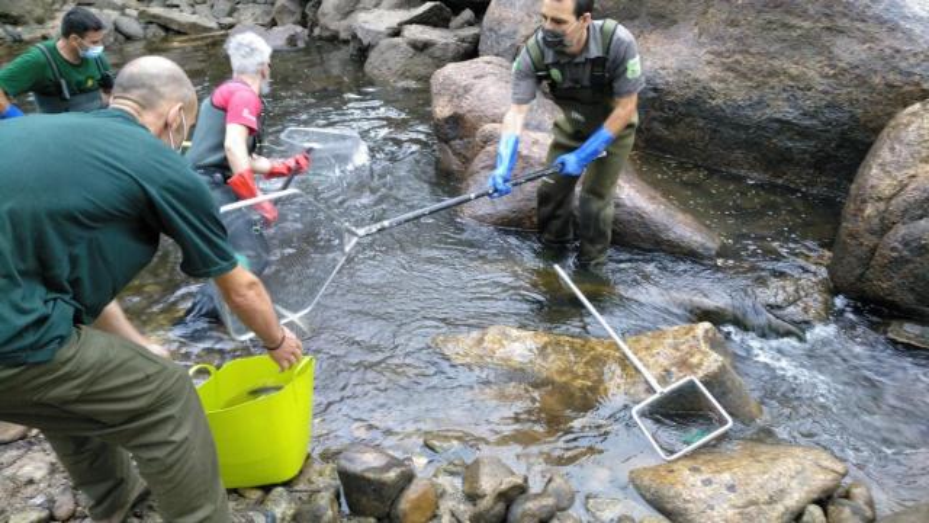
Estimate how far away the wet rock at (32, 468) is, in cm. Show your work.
Opposite edges: (13, 481), (50, 456)
Real size ≈ 21.0 cm
Size in pixels = √((50 − 13)² + (481 − 456)²) = 45 px
Focal length ≈ 710 px
Depth = focal length × real size / size in pixels = 710 × 21.0 / 45 = 331.3 cm
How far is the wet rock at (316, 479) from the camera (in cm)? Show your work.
Opposite edges: (286, 487), (339, 487)
Real size ≈ 25.1 cm
Size in pixels = 339 − 286 = 53 px
Depth = focal length × real size / size in pixels = 710 × 25.1 / 53 = 336.2 cm
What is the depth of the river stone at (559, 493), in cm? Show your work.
Opposite edges: (549, 476), (572, 505)
Real size ≈ 17.9 cm
Size in pixels = √((572 − 549)² + (505 − 476)²) = 37 px
Depth = focal length × real size / size in pixels = 710 × 17.9 / 37 = 343.5 cm
